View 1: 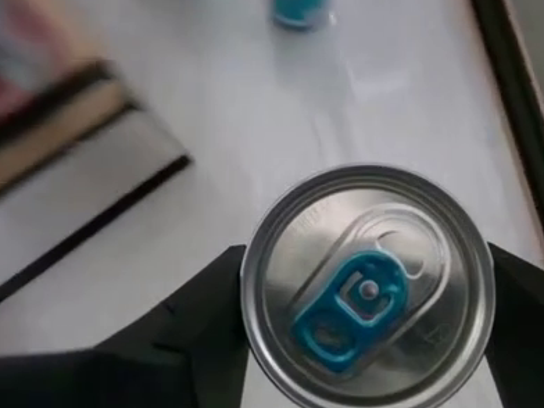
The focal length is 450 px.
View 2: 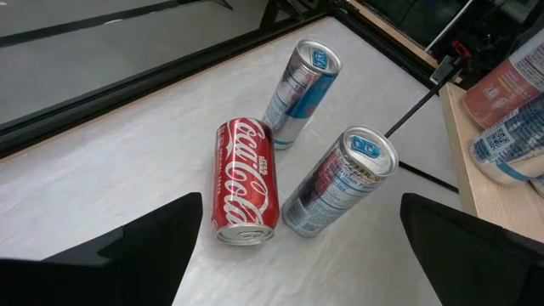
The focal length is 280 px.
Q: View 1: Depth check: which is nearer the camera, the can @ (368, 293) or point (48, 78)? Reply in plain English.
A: Checking the can @ (368, 293) against point (48, 78), the one with less depth is the can @ (368, 293).
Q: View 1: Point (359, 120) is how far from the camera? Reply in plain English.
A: Along the camera's viewing axis, point (359, 120) is 36.7 centimeters out.
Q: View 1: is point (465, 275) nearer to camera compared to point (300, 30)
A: Yep
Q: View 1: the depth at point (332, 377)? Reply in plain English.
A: Looking through the camera, point (332, 377) is about 8.7 centimeters away.
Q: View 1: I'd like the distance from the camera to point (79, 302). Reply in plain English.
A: From where the picture was taken, point (79, 302) is about 35.3 centimeters away.
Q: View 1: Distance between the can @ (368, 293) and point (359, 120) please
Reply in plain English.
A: As the crow flies, the can @ (368, 293) to point (359, 120) is 29.7 centimeters.
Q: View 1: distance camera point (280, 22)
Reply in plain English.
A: Point (280, 22) is at a depth of 37.4 centimeters.
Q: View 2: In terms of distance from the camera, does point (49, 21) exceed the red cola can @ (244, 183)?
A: Yep
